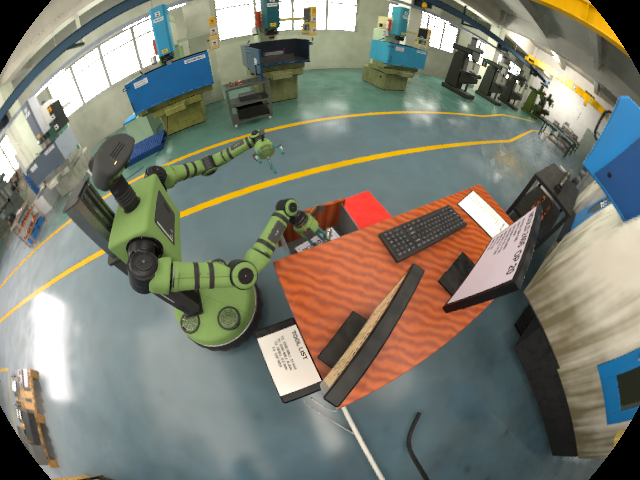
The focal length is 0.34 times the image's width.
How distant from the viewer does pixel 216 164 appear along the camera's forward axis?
2.996 feet

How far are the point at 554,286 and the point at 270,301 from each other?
1.81 metres

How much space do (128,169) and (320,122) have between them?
9.926 ft

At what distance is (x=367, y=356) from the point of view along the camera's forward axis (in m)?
0.30

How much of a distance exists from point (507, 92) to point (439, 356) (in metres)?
12.14

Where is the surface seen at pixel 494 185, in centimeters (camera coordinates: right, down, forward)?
(231.8, -72.4, 216.8)

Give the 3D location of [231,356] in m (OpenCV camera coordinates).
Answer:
(-0.548, 0.721, 1.134)

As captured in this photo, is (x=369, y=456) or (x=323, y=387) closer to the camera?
(x=323, y=387)

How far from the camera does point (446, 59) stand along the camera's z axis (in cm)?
562.7

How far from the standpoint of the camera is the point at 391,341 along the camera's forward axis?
1.922 feet

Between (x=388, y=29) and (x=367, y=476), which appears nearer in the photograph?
(x=367, y=476)

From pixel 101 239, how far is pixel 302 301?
0.70 metres

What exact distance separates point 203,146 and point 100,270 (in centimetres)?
199.5

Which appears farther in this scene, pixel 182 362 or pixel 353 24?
pixel 353 24

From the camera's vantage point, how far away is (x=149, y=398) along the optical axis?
0.87 metres

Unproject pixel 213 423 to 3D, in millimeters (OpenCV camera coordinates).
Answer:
(-646, 1114, 869)

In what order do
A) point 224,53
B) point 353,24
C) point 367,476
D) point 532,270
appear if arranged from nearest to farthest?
point 367,476 → point 532,270 → point 224,53 → point 353,24

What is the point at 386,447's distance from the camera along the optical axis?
819mm

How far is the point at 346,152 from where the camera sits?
2.29 meters

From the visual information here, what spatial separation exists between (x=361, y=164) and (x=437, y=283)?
176.3 centimetres

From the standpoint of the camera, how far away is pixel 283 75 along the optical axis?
259.5 cm

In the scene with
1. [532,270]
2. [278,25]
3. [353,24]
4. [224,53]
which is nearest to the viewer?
[532,270]

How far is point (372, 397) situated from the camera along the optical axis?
1017mm
